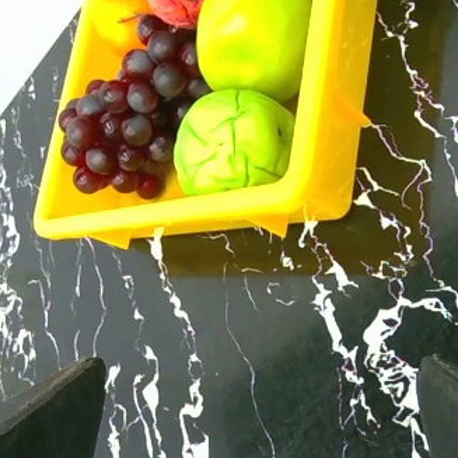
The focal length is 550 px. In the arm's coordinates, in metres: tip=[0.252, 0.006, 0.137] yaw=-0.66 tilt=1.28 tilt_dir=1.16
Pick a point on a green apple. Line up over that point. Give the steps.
Green apple: at (255, 10)
Spot straight below the gripper: (446, 413)
Gap right in the picture: about -0.050 m
Gap up in the picture: about 0.206 m
Picture right, in the arm's axes = (cos(yaw), sin(yaw)) = (cos(-0.66), sin(-0.66)) = (0.790, -0.613)
Picture up, in the arm's axes = (-sin(yaw), cos(yaw)) = (0.613, 0.790)
Move = gap right * picture right + gap up * picture up = -0.050 * (0.790, -0.613) + 0.206 * (0.613, 0.790) = (0.087, 0.193) m
New position = tip + move = (0.252, 0.006) + (0.087, 0.193) = (0.339, 0.199) m
Distance to move = sqrt(0.087^2 + 0.193^2) = 0.212 m
Already lined up (within 0.02 m)? 0.212 >= 0.02, so no
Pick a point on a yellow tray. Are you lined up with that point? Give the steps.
Yellow tray: at (314, 189)
Spot straight below the gripper: (446, 413)
Gap right in the picture: about -0.028 m
Gap up in the picture: about 0.098 m
Picture right, in the arm's axes = (cos(yaw), sin(yaw)) = (cos(-0.66), sin(-0.66)) = (0.790, -0.613)
Picture up, in the arm's axes = (-sin(yaw), cos(yaw)) = (0.613, 0.790)
Move = gap right * picture right + gap up * picture up = -0.028 * (0.790, -0.613) + 0.098 * (0.613, 0.790) = (0.038, 0.095) m
New position = tip + move = (0.252, 0.006) + (0.038, 0.095) = (0.290, 0.101) m
Distance to move = sqrt(0.038^2 + 0.095^2) = 0.102 m
Lined up (within 0.02 m)? 0.102 >= 0.02, so no
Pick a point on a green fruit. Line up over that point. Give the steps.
Green fruit: at (234, 139)
Spot straight below the gripper: (446, 413)
Gap right in the picture: about -0.068 m
Gap up in the picture: about 0.137 m
Picture right, in the arm's axes = (cos(yaw), sin(yaw)) = (cos(-0.66), sin(-0.66)) = (0.790, -0.613)
Picture up, in the arm's axes = (-sin(yaw), cos(yaw)) = (0.613, 0.790)
Move = gap right * picture right + gap up * picture up = -0.068 * (0.790, -0.613) + 0.137 * (0.613, 0.790) = (0.030, 0.150) m
New position = tip + move = (0.252, 0.006) + (0.030, 0.150) = (0.282, 0.156) m
Distance to move = sqrt(0.030^2 + 0.150^2) = 0.153 m
Already lined up (within 0.02 m)? 0.153 >= 0.02, so no
